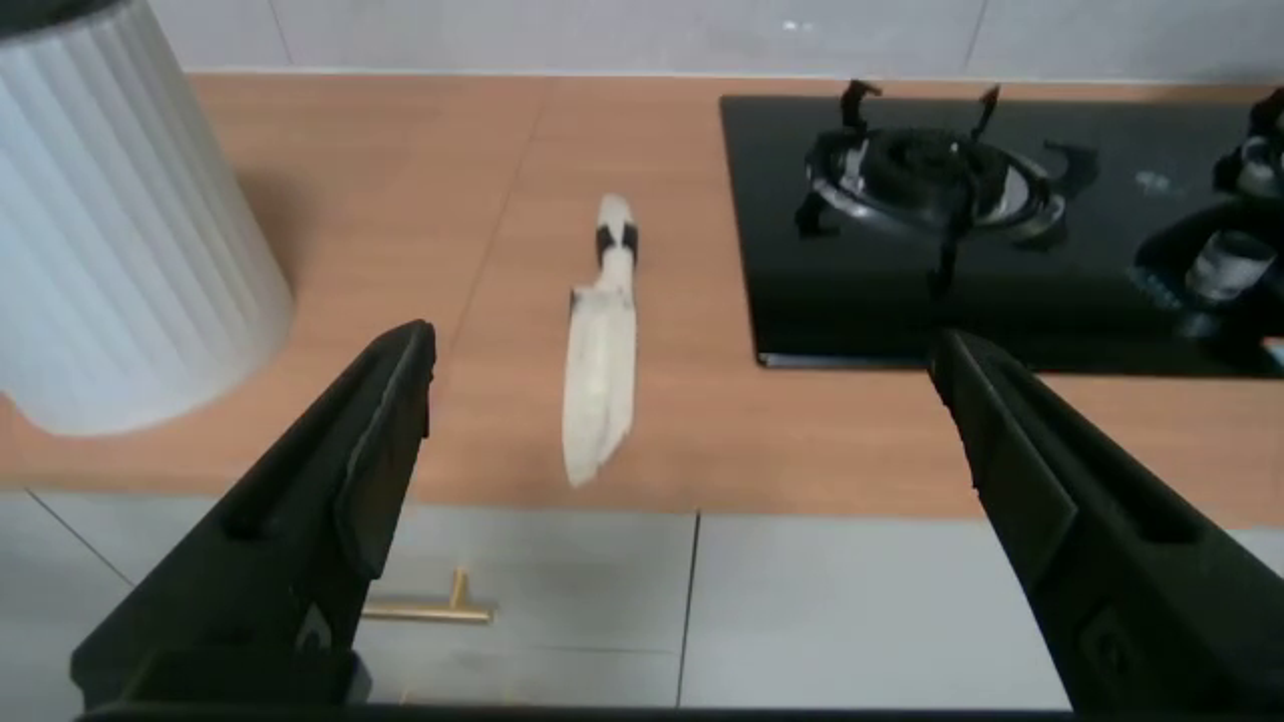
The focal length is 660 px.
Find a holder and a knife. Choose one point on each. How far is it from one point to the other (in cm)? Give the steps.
Holder: at (121, 221), depth ≈ 31.0 cm
Knife: at (600, 343), depth ≈ 37.1 cm
Difference across the image ≈ 23.1 cm
Depth difference = 37.1 - 31.0 = 6.1 cm
Straight-line distance = √(difference across the image² + depth difference²) = √(23.1² + 6.1²) = 23.9 cm
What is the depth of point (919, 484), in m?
0.343
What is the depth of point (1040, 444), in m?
0.091
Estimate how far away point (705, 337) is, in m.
0.398
